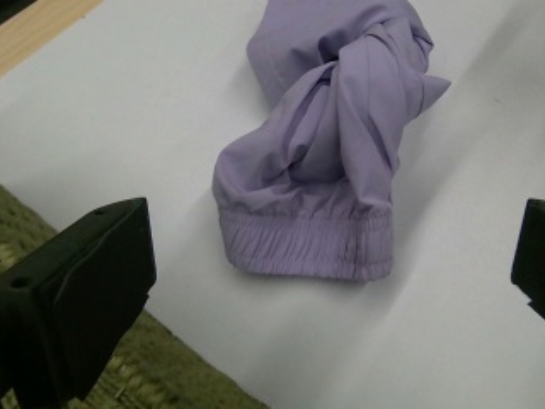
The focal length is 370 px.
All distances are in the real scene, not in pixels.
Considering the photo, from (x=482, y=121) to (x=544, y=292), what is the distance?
0.241 meters

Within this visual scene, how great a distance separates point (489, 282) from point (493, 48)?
21.3 cm

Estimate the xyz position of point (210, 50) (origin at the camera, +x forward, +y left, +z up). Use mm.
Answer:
(337, 55, 138)

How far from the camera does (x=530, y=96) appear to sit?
0.282 meters

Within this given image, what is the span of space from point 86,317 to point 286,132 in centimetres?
15.7

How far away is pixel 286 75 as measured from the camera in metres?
0.259

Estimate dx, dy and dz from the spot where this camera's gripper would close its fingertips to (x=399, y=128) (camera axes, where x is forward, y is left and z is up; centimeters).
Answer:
(8.6, -4.9, 4.3)

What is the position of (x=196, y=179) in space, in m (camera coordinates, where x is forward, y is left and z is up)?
(0.278, 0.055, 0.018)

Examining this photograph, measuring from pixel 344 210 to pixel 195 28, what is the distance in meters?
0.244

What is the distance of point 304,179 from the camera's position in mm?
226

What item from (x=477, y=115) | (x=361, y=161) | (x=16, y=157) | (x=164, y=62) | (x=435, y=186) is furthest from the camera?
(x=164, y=62)

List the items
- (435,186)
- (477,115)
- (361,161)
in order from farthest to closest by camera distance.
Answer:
(477,115) → (435,186) → (361,161)

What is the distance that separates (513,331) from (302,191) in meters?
0.153

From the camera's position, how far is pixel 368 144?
0.618 feet

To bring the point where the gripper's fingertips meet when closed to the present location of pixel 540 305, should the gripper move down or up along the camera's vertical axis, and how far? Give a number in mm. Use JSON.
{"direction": "down", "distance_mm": 21}

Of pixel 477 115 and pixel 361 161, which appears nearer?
pixel 361 161

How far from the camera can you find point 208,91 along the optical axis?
0.316 metres

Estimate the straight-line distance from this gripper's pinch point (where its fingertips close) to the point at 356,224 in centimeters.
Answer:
10.5

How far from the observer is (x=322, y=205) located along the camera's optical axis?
227mm

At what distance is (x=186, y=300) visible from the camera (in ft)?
0.782

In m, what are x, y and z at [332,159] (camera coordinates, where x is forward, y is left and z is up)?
(0.210, -0.035, 0.026)

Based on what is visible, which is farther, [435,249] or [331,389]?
[435,249]

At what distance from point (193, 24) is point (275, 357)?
11.90 inches

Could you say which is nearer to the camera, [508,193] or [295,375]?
[295,375]

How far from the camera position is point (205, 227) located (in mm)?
260

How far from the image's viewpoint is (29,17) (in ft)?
1.248

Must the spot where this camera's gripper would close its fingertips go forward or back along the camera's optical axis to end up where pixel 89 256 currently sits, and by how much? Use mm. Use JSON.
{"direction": "back", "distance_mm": 41}
